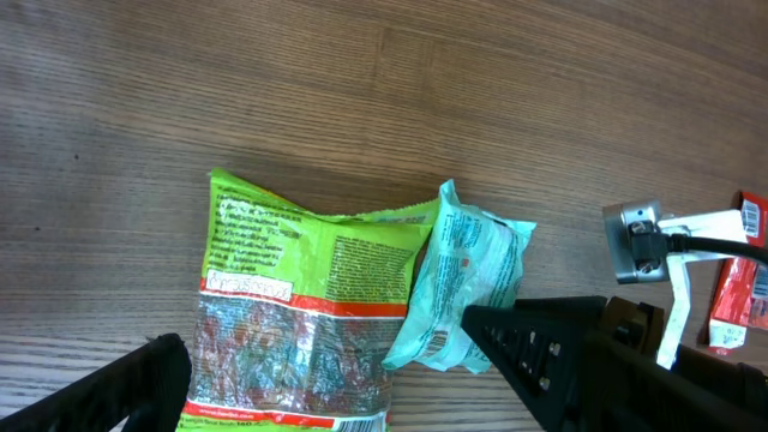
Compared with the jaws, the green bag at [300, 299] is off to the left.
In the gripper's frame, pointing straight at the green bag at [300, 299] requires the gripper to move down.
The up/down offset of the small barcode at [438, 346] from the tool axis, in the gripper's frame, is 0.110 m down.
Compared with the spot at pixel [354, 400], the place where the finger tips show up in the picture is higher.
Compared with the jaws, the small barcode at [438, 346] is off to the right.
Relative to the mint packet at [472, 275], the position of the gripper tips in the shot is lower.
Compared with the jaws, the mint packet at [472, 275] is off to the right.
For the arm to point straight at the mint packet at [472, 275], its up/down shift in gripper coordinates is 0.072 m down.
